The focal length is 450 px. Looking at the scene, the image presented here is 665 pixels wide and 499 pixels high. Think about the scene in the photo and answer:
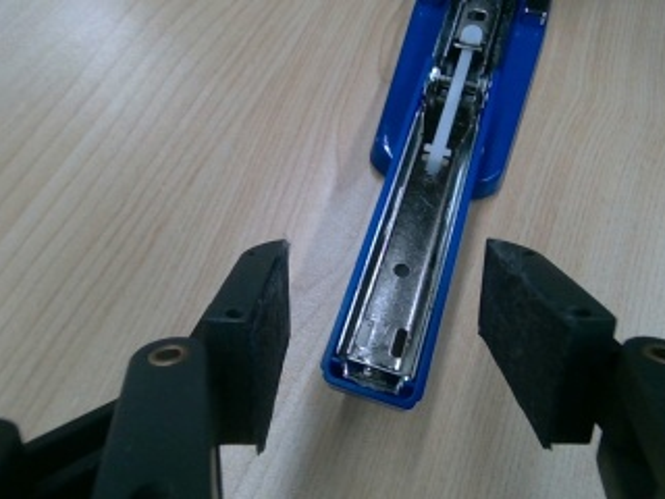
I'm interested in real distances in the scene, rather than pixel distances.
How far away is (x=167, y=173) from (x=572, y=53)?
0.18m

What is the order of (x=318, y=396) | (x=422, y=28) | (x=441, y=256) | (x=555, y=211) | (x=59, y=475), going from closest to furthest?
(x=59, y=475), (x=441, y=256), (x=318, y=396), (x=555, y=211), (x=422, y=28)

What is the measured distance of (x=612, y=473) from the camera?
0.07m

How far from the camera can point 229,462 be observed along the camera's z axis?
136 mm

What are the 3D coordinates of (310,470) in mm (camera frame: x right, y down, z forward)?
(-6, 66, 134)

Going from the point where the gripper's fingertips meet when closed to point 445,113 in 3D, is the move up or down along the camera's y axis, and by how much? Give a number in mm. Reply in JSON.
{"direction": "up", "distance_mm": 51}

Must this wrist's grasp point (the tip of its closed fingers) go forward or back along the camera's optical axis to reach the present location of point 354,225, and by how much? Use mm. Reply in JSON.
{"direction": "forward", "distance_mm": 52}

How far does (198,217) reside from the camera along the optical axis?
0.558 ft

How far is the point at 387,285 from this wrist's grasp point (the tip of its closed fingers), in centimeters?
0.6

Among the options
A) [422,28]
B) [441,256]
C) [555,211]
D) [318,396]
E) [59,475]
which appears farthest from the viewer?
[422,28]

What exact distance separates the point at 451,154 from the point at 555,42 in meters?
0.10

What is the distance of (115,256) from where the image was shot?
16.5 cm

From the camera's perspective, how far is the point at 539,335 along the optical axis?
0.255 feet

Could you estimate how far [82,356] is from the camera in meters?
0.15

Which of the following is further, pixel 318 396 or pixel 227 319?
pixel 318 396

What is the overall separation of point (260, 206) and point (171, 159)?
0.144 feet

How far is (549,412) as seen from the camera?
0.245 feet

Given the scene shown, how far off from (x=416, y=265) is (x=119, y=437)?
3.31 inches

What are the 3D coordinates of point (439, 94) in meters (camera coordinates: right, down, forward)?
(0.036, -0.052, 0.150)

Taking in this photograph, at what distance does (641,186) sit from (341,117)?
117 mm

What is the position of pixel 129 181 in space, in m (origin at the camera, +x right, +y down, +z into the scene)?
(-0.080, -0.027, 0.178)

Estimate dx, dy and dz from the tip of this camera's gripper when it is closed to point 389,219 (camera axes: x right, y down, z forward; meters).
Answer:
(0.005, -0.016, 0.013)

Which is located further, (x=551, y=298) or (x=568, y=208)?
(x=568, y=208)

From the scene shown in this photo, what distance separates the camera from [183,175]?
17.8 centimetres

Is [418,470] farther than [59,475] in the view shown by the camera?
Yes

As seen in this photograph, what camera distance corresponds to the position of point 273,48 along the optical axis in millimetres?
203

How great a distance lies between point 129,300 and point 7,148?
3.64 inches
